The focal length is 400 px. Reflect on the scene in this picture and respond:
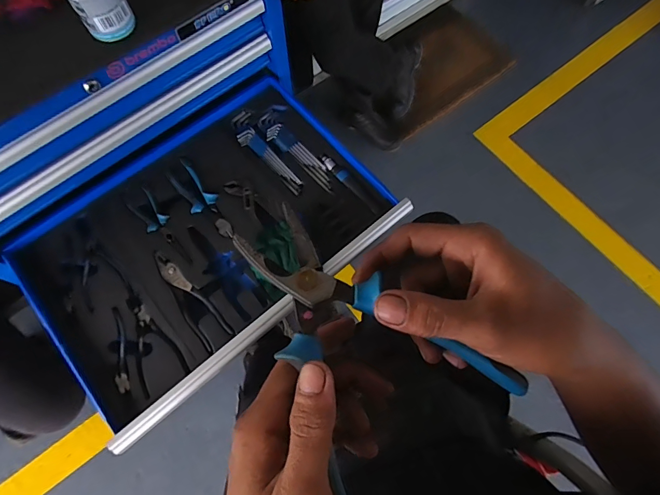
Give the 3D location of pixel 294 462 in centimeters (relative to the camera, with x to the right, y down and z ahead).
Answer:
(-1.8, 10.9, 20.2)

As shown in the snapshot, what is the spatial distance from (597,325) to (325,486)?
18.9cm

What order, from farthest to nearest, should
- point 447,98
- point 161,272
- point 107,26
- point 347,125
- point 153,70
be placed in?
point 447,98
point 347,125
point 161,272
point 153,70
point 107,26

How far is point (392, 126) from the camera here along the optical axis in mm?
1596

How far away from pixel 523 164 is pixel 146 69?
1.432m

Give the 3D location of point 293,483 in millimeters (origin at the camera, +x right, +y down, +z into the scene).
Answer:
(-18, 118, 199)

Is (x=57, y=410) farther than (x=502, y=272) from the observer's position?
Yes

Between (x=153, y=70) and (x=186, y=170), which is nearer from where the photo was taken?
(x=153, y=70)

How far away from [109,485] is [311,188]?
3.737 feet

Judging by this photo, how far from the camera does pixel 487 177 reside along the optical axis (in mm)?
1653

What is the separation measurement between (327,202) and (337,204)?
0.020m

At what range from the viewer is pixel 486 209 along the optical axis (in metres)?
1.712

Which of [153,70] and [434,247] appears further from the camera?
[153,70]

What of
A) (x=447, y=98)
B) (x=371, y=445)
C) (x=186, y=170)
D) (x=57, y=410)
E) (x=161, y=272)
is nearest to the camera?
(x=371, y=445)

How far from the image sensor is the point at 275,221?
2.404 feet

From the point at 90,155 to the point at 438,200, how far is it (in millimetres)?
1351

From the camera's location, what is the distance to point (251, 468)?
211 millimetres

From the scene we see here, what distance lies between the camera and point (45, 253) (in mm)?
699

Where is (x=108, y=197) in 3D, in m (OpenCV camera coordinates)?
(-0.419, -0.095, 0.754)

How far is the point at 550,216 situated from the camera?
1584 mm

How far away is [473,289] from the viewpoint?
0.243 meters

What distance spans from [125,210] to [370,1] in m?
0.950

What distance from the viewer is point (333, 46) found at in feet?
4.244
